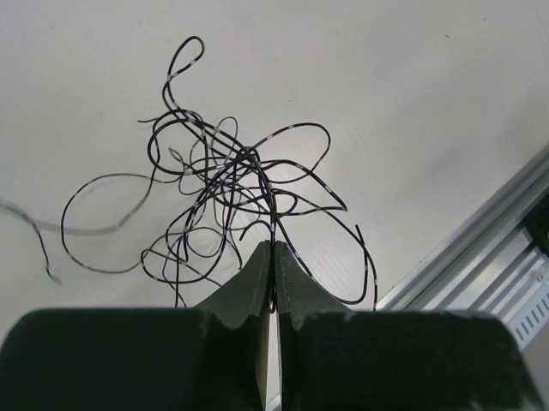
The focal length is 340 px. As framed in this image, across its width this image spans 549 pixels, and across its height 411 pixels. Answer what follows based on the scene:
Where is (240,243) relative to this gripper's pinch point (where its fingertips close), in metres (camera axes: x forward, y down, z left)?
(0.169, 0.012, 0.020)

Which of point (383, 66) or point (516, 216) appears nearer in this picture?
point (383, 66)

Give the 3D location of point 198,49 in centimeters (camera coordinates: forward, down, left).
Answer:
(32.0, -15.9, 6.2)

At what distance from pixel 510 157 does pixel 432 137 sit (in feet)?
0.391

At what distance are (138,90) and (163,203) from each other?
0.107m

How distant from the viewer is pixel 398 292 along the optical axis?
0.354 m

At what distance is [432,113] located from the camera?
376mm

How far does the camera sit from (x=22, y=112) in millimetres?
283

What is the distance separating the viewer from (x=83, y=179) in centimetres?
29.1

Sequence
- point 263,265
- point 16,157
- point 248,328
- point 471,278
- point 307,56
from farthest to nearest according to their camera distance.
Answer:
1. point 471,278
2. point 307,56
3. point 16,157
4. point 263,265
5. point 248,328

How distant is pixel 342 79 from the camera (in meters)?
0.352

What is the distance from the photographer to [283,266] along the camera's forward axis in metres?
0.109

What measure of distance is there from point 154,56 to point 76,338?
332 mm

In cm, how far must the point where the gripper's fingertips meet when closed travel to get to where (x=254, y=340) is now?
8.1

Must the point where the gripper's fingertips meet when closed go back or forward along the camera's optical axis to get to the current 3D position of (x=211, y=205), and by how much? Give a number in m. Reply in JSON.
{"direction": "forward", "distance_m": 0.165}

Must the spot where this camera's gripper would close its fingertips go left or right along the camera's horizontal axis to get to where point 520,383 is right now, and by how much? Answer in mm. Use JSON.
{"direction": "right", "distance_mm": 23}

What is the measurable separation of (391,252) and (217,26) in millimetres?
292

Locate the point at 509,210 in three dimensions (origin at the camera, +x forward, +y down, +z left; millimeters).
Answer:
(396, -5, -304)

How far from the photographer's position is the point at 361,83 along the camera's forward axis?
35.7cm

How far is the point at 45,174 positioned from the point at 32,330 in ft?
0.996

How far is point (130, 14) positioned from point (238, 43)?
0.330 feet

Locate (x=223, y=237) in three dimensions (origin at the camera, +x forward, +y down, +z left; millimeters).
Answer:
(315, 23, 38)

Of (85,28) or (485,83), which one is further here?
(485,83)

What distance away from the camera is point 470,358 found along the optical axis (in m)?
0.028

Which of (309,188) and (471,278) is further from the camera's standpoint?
(471,278)

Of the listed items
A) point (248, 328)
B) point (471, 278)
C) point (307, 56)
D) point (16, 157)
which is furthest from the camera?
point (471, 278)

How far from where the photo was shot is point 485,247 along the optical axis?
0.384 metres
